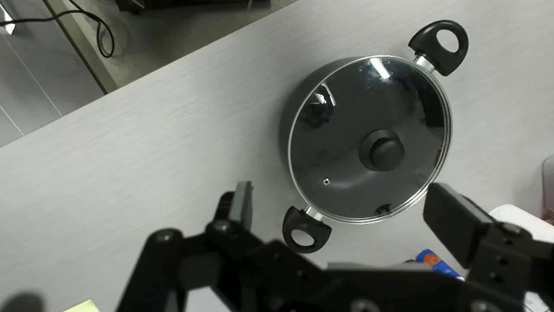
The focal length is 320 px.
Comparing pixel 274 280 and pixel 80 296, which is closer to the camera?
pixel 274 280

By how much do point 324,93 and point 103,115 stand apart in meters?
0.344

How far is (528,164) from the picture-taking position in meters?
0.669

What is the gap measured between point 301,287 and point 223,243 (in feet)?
0.116

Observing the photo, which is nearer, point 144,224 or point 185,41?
point 144,224

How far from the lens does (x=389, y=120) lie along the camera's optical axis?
469mm

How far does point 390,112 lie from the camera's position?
466 mm

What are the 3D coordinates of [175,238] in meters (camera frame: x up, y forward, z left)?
(-0.027, 0.106, 0.034)

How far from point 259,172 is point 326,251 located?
0.228 m

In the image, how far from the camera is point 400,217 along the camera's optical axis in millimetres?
658

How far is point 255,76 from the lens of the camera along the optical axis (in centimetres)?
52.0

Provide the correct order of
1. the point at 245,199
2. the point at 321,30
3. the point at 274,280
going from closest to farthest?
1. the point at 274,280
2. the point at 245,199
3. the point at 321,30

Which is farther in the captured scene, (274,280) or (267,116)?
(267,116)

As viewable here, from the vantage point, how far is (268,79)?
52.5 centimetres

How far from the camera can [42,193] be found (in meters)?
0.521

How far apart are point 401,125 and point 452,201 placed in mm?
361

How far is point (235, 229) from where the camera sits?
0.114 meters

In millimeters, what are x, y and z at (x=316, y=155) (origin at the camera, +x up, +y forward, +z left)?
(2, 474, -57)

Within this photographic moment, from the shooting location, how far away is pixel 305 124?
18.00 inches

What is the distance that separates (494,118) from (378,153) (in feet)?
1.127

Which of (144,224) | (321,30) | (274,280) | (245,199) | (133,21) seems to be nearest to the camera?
(274,280)

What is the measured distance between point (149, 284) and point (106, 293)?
629 millimetres

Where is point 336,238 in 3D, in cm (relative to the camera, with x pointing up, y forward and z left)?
(-16.5, 64.8, -11.9)
